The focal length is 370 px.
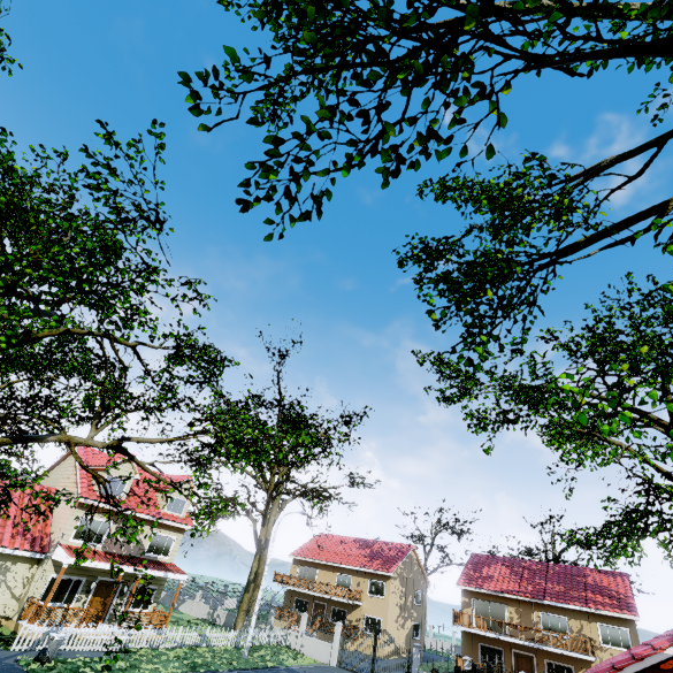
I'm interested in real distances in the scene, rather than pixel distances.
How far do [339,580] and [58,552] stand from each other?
29.0 metres

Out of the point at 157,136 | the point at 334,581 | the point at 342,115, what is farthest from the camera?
the point at 334,581

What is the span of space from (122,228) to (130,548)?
25.4 m

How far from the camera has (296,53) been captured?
2.47 meters

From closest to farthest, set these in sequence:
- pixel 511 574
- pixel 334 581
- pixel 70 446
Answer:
pixel 70 446 → pixel 511 574 → pixel 334 581

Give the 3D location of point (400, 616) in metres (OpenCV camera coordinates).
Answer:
(6.76, 28.78, 38.46)

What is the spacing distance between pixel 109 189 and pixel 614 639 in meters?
41.1

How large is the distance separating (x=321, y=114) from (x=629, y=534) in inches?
1507

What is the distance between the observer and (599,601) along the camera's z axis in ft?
95.3

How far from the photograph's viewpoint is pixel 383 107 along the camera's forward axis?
3.17 metres

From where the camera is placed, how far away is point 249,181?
3419 millimetres

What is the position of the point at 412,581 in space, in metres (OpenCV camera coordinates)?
(8.67, 27.49, 41.81)

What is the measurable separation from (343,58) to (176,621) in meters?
39.2

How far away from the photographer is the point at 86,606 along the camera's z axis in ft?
68.4

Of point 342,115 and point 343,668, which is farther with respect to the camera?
point 343,668

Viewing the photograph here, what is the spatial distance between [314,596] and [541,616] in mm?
22770

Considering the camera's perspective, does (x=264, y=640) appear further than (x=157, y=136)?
Yes

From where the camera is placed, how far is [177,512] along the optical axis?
27796mm

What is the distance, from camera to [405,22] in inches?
96.6

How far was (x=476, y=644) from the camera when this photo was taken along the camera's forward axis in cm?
3156

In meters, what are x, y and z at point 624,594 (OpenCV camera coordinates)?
(23.42, 20.83, 29.58)

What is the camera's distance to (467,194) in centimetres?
1613

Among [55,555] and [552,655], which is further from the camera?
[552,655]
